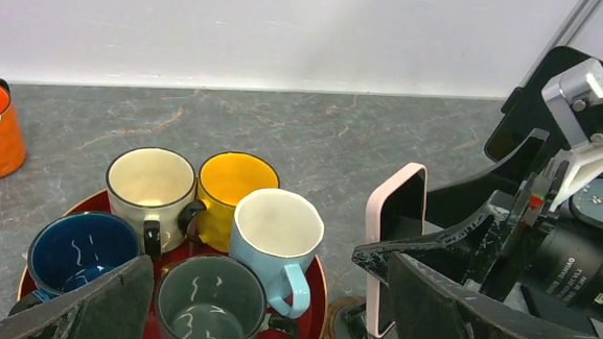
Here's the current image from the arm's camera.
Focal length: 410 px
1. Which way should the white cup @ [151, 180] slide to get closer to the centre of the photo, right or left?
right
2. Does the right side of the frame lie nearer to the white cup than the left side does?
no
